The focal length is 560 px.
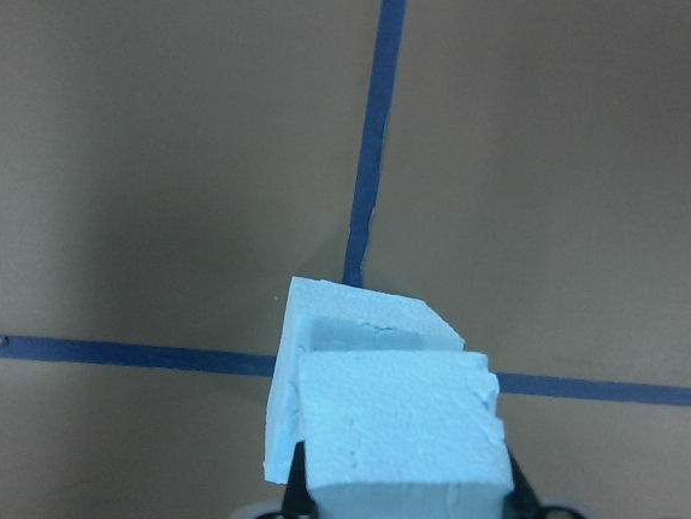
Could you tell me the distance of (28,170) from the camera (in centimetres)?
21.7

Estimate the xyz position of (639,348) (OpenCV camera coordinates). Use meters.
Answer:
(0.142, 0.043, 0.266)

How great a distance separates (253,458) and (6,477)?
104mm

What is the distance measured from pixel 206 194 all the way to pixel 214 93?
0.04m

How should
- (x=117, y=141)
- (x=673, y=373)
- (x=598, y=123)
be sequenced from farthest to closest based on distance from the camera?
(x=673, y=373), (x=598, y=123), (x=117, y=141)

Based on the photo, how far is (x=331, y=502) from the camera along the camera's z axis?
12.1 centimetres

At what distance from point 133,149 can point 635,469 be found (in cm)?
28.0

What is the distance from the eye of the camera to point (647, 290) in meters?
0.26

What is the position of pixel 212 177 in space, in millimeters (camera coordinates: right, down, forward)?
(-53, -33, 226)

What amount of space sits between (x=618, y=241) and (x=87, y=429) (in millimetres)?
249

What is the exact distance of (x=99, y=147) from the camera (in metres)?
0.22

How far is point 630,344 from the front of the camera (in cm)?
26.5

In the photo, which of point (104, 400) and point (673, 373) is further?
point (673, 373)

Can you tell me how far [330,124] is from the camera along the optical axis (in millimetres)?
229

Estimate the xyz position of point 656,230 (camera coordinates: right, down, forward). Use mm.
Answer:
(144, -13, 256)

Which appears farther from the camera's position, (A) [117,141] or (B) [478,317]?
(B) [478,317]

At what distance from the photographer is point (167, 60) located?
0.22 m

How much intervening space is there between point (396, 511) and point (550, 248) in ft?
0.54

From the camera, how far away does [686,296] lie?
0.867ft

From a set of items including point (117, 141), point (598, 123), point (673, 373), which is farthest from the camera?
point (673, 373)

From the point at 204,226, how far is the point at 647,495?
0.846 feet

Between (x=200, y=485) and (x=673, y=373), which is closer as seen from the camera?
(x=200, y=485)

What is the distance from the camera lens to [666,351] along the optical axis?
26.8 centimetres
